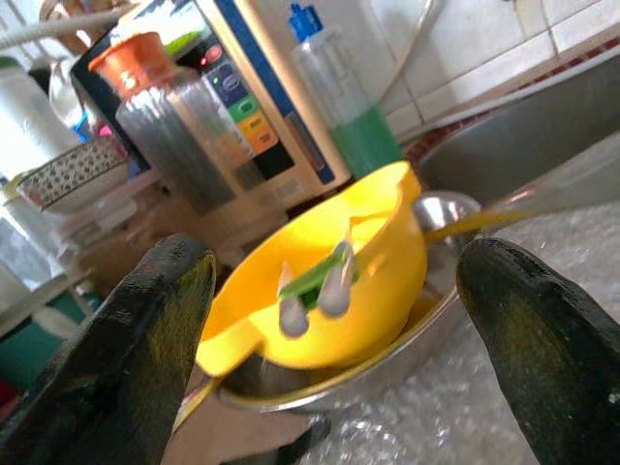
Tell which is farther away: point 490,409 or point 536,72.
point 536,72
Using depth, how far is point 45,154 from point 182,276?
0.529 metres
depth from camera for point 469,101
0.541 metres
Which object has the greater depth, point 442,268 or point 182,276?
point 442,268
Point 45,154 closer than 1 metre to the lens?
yes
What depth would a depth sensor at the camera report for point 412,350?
0.156 metres
